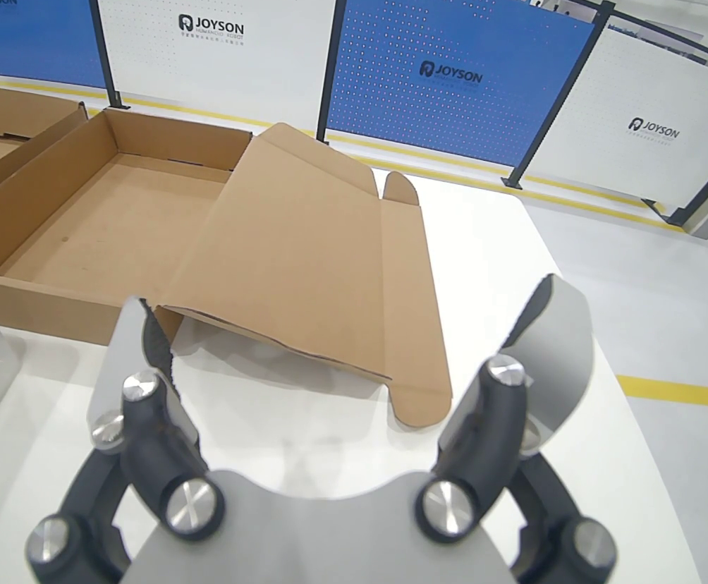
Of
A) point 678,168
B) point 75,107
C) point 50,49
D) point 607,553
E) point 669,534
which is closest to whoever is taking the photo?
point 607,553

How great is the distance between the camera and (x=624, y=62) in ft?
6.346

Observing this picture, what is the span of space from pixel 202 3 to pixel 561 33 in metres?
2.080

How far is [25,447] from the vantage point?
0.707 feet

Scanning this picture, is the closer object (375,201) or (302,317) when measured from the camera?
(302,317)

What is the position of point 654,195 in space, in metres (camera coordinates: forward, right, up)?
(2.553, 2.250, 0.716)

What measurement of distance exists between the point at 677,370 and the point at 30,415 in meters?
2.192

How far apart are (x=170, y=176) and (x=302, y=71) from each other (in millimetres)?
2042

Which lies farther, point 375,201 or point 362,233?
point 375,201

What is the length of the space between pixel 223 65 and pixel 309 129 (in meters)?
0.685

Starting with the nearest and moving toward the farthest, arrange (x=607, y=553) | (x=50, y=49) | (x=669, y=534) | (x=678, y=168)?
(x=607, y=553), (x=669, y=534), (x=50, y=49), (x=678, y=168)

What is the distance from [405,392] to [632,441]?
0.761ft

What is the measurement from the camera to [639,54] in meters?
1.896

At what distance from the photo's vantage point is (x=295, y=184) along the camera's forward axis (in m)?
0.420

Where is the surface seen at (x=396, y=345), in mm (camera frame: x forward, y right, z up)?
(343, 43, -53)

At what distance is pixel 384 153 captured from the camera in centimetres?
238.9

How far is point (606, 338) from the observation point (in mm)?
1611

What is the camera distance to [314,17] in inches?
72.90

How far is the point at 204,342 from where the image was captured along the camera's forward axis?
0.305 m

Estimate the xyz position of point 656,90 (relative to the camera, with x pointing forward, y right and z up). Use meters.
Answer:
(2.028, 1.861, 1.231)

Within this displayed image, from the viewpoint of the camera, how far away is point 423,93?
2.152 metres

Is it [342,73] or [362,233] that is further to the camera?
[342,73]

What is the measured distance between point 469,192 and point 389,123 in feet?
6.478
